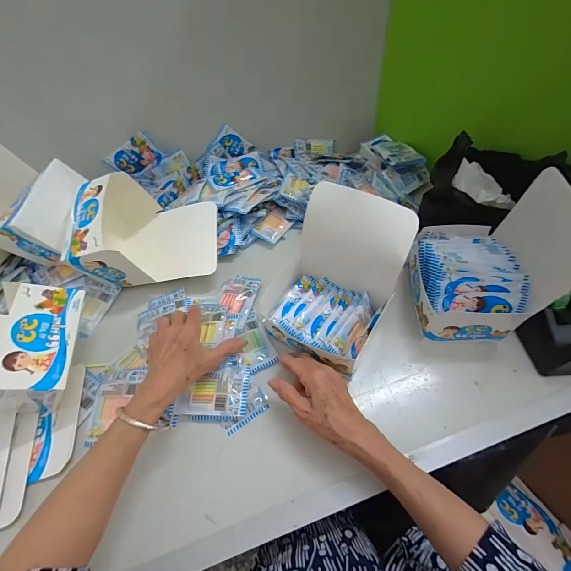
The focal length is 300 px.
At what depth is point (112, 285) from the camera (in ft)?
1.704

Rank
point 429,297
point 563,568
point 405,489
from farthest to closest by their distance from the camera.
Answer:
point 563,568 > point 429,297 > point 405,489

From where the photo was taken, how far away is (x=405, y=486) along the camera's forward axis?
285 millimetres

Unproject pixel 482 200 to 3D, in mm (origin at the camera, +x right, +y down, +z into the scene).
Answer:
(283, -122, 426)

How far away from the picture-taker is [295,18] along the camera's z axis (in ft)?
2.119

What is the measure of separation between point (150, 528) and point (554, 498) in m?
0.761

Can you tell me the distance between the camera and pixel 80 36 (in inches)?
21.21

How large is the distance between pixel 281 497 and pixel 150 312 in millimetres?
331

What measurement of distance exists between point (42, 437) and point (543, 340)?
665 mm

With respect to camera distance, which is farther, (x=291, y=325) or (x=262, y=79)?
(x=262, y=79)

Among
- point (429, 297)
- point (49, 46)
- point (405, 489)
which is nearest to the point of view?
point (405, 489)

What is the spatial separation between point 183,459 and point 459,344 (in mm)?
401

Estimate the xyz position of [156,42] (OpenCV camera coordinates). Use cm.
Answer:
(-27.0, -50.8, 61.9)

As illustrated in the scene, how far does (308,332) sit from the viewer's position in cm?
40.6

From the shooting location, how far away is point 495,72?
0.491m

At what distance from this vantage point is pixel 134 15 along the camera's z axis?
0.579 m

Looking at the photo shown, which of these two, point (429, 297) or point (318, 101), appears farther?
point (318, 101)

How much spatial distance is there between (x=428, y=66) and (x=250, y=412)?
2.278ft

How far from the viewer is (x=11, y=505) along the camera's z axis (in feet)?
1.136

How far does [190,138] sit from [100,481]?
2.284 feet

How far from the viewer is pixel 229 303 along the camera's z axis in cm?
48.2

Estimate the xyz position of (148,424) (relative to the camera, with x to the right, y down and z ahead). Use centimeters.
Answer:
(-14.6, 14.7, 31.4)

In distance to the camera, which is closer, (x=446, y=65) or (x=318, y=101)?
(x=446, y=65)
